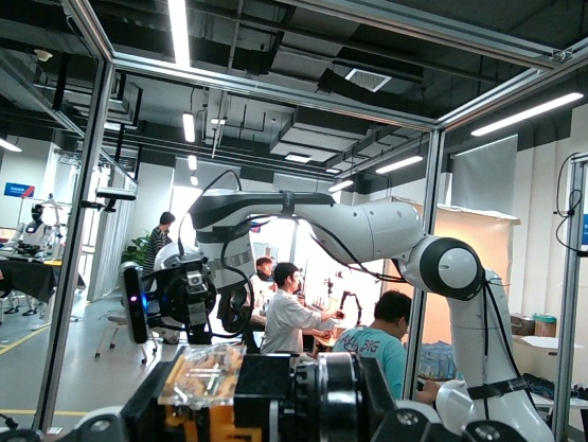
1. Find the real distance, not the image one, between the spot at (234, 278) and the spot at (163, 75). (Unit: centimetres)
Straight line: 91.1 centimetres.
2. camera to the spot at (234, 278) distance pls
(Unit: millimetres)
It's about 646 millimetres away.
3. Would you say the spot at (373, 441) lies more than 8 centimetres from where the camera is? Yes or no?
Yes.
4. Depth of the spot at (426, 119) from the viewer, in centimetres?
It's roughly 151.3 centimetres from the lens.
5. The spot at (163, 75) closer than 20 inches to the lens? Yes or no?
No.
